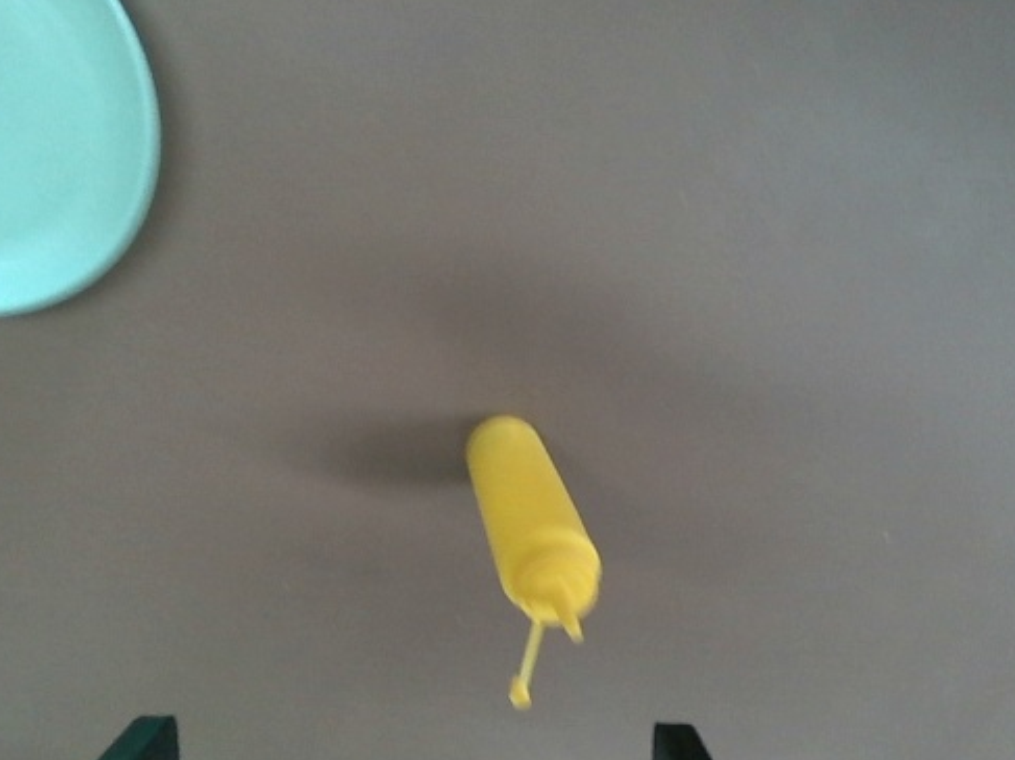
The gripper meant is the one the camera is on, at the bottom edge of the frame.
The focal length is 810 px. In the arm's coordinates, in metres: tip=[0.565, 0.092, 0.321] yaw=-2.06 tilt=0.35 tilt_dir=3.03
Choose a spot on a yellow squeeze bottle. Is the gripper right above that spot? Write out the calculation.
Yellow squeeze bottle: at (532, 517)
Where the gripper would land: (373, 311)
Error right in the picture ≈ 0.069 m
Error up in the picture ≈ -0.076 m
Picture right, in the arm's axes = (cos(yaw), sin(yaw)) = (cos(-2.06), sin(-2.06)) = (-0.470, -0.883)
Picture up, in the arm's axes = (-sin(yaw), cos(yaw)) = (0.883, -0.470)
Move = error right * picture right + error up * picture up = 0.069 * (-0.470, -0.883) + (-0.076) * (0.883, -0.470) = (-0.100, -0.025) m
New position = tip + move = (0.565, 0.092) + (-0.100, -0.025) = (0.465, 0.067) m
Length of the move = sqrt((-0.100)^2 + (-0.025)^2) = 0.103 m
Lined up (within 0.02 m)? 0.103 >= 0.02, so no
